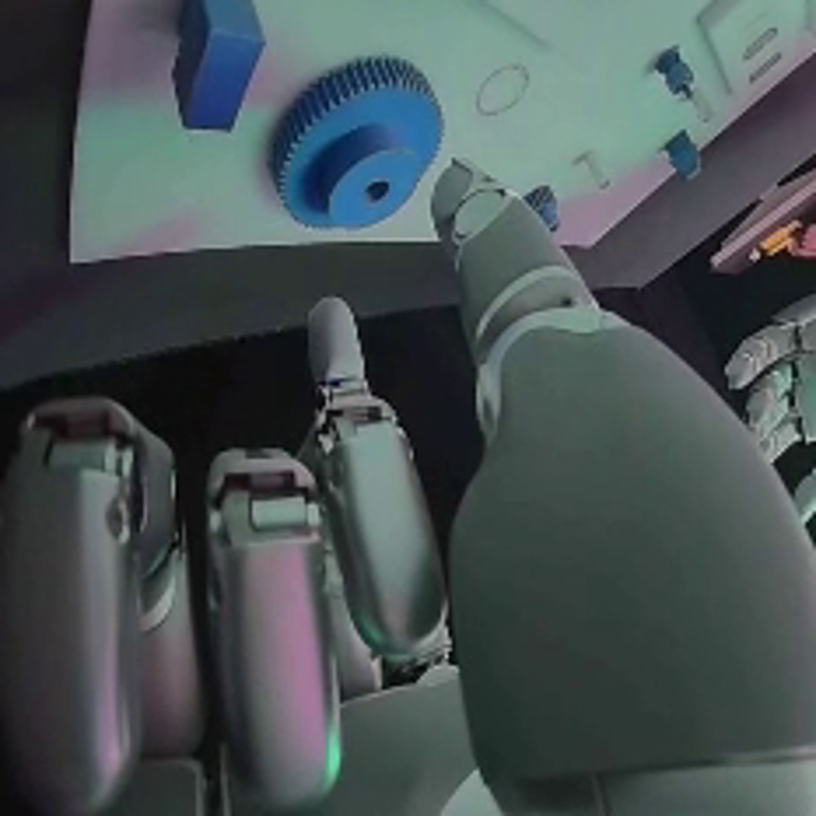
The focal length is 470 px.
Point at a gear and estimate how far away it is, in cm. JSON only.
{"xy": [358, 145], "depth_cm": 13.5}
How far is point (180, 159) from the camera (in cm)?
12.1
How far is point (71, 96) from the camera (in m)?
0.087
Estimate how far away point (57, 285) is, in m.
0.131
